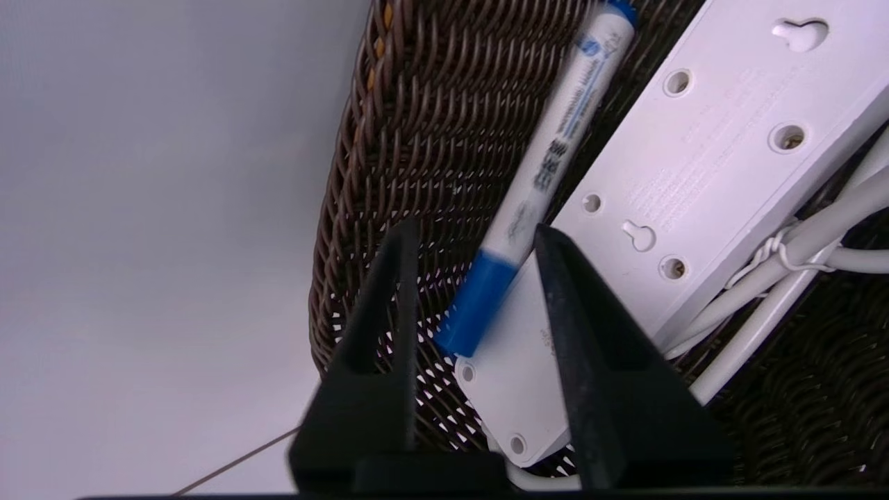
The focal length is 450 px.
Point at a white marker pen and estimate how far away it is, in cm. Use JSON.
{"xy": [606, 32], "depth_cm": 15.4}
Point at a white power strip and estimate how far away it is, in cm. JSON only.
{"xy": [760, 106], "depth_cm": 11.4}
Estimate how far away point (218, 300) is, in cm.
23.4
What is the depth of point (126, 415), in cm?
26.3
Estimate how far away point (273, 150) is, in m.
0.179
